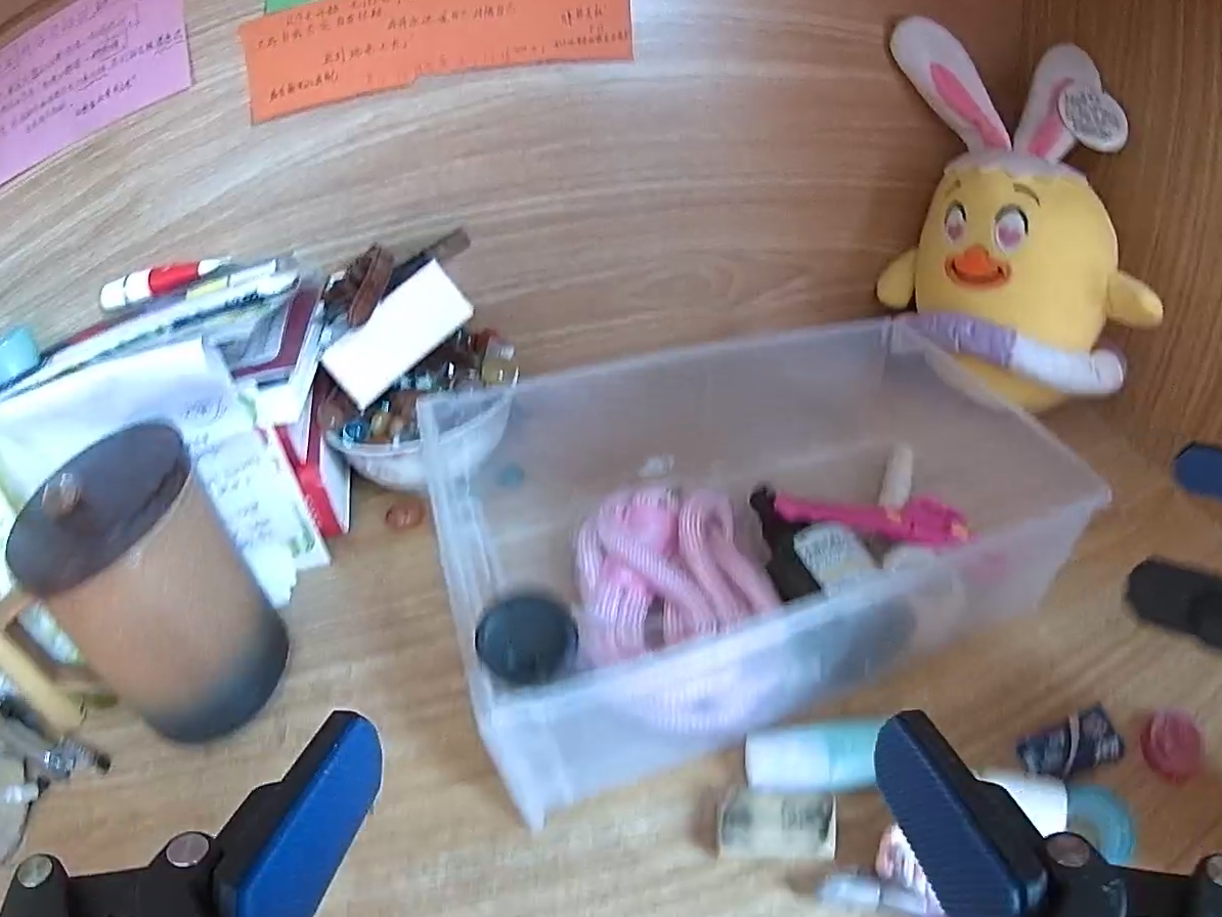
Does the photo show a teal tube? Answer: yep
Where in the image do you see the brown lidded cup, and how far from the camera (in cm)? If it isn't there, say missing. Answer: (149, 588), 17 centimeters
